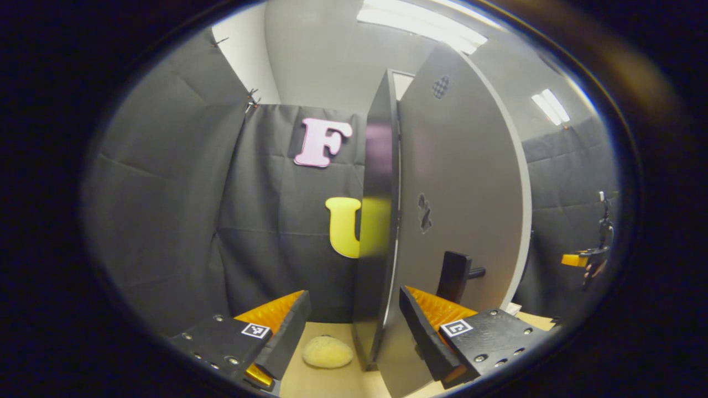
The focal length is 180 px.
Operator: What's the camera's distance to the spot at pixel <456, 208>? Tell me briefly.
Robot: 0.184 m from the camera.
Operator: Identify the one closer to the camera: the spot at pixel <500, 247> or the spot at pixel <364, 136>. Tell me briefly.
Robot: It's the spot at pixel <500, 247>.
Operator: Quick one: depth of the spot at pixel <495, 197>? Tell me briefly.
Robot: About 0.124 m from the camera.
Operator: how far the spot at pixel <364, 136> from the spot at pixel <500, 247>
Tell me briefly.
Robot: My estimate is 1.001 m.
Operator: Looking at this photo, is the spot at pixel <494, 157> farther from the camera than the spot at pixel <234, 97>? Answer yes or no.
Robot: no
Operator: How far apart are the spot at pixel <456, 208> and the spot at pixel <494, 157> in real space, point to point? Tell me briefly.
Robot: I'd say 0.084 m.
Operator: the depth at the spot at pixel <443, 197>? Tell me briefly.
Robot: Estimated at 0.211 m.
